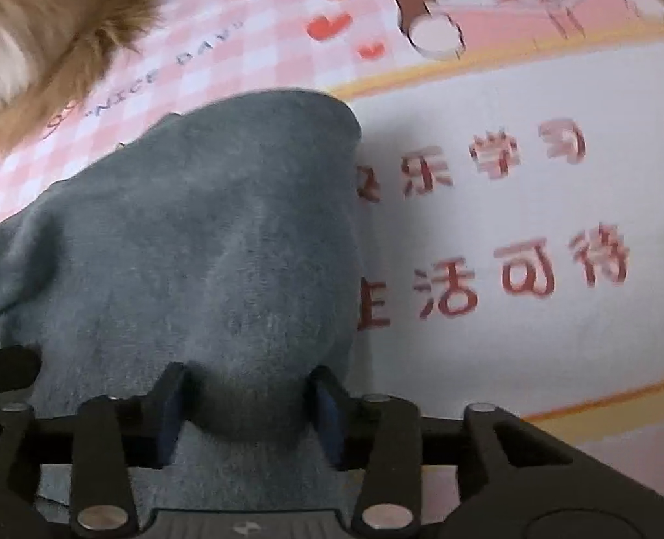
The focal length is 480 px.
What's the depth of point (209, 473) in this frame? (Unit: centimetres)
11.3
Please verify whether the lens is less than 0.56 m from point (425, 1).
Yes
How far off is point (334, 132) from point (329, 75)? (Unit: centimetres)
13.0
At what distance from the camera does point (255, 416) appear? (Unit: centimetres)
11.4
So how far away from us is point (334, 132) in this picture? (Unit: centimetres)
17.9
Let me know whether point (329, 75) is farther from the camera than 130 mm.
Yes
